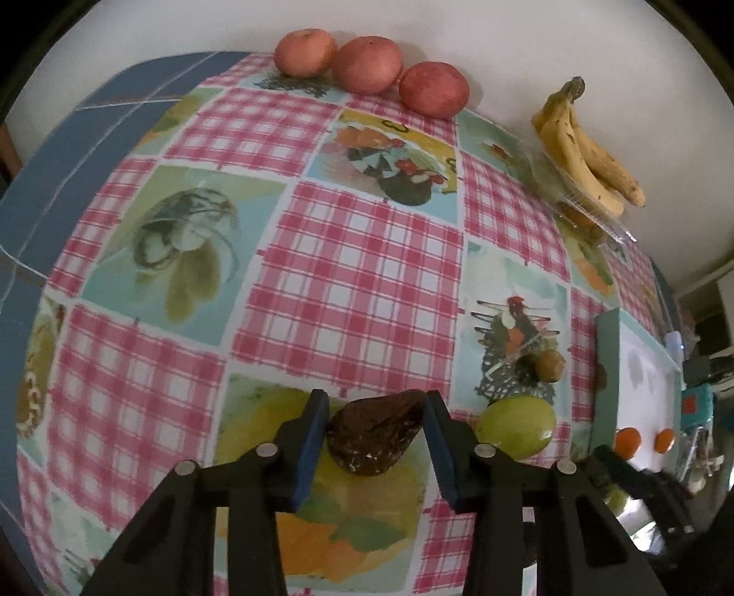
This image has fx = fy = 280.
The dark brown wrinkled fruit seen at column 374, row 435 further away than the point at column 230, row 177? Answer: No
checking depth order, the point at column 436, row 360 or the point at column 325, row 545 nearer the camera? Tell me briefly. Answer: The point at column 325, row 545, by the look of it.
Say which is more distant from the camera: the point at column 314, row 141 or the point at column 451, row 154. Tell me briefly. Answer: I think the point at column 451, row 154.
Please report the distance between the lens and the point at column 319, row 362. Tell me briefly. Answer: Approximately 5.5 inches.
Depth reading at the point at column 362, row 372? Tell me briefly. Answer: Estimated at 5.7 inches.
